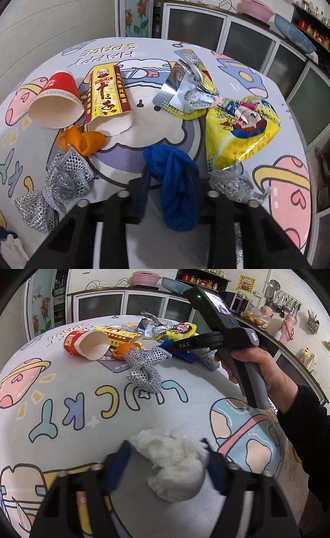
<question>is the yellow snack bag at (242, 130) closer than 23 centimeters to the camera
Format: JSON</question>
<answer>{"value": true}</answer>
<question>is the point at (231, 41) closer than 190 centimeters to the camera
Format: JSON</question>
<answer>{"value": true}</answer>
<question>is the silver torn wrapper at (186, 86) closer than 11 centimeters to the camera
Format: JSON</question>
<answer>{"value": false}</answer>
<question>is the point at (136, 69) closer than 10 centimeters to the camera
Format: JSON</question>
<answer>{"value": false}</answer>
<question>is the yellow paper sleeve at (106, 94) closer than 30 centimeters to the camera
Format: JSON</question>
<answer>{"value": true}</answer>
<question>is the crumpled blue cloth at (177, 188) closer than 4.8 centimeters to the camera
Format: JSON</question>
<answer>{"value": false}</answer>
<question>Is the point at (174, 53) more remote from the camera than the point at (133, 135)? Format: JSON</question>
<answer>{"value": true}</answer>
